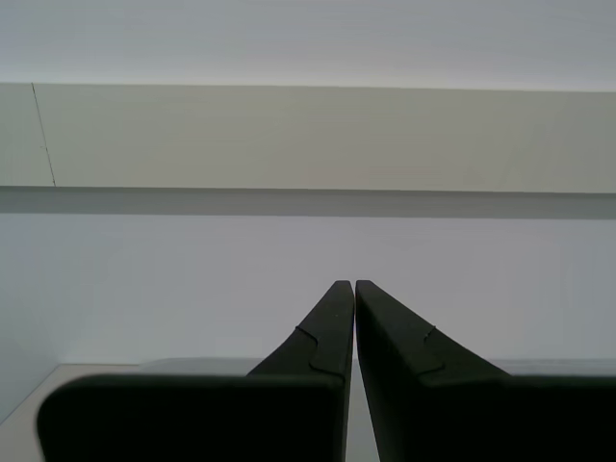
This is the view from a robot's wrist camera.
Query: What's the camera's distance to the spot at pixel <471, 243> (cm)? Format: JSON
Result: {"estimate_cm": 55.1}
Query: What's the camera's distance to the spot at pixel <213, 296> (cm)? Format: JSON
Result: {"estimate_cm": 57.1}
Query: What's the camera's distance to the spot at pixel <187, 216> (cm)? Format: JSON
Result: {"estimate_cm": 52.8}
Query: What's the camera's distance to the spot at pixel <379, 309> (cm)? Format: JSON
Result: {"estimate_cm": 8.3}
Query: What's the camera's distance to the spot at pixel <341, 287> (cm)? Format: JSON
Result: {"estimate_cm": 9.9}
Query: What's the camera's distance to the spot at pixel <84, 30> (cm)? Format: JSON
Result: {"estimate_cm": 42.5}
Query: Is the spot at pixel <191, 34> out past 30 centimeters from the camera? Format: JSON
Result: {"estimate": true}
